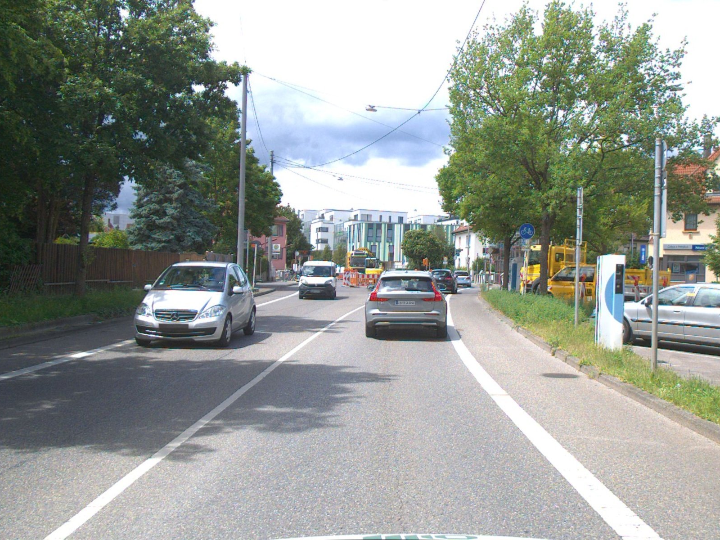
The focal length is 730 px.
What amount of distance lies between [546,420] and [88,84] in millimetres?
13458

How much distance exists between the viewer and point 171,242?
1686 inches

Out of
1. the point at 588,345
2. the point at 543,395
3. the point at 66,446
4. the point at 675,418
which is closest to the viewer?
the point at 66,446

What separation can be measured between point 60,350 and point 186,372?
3.65 meters

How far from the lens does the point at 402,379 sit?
33.3 ft

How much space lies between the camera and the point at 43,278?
24.1m

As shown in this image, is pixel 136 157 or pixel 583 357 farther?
pixel 136 157

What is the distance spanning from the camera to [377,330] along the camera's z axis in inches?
636

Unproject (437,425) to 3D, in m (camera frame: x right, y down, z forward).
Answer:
(0.77, 1.47, 7.23)

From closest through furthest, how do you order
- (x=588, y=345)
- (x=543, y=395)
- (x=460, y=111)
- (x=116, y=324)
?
1. (x=543, y=395)
2. (x=588, y=345)
3. (x=116, y=324)
4. (x=460, y=111)

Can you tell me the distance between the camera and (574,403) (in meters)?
8.37

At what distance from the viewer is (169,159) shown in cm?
2009

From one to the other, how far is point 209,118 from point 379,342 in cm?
862

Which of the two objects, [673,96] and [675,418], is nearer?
[675,418]

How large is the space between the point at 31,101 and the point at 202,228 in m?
22.8

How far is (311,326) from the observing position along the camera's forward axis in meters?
19.4

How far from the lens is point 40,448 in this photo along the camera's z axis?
6.30 metres

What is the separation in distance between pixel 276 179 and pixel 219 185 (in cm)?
503

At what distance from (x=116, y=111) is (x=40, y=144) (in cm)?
538

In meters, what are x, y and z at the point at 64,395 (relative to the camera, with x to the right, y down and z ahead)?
(-3.54, 1.43, 8.81)

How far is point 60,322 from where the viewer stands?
16.1 meters

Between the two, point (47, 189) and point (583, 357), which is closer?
point (583, 357)

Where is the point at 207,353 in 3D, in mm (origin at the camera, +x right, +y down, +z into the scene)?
(-2718, 1422, 13038)
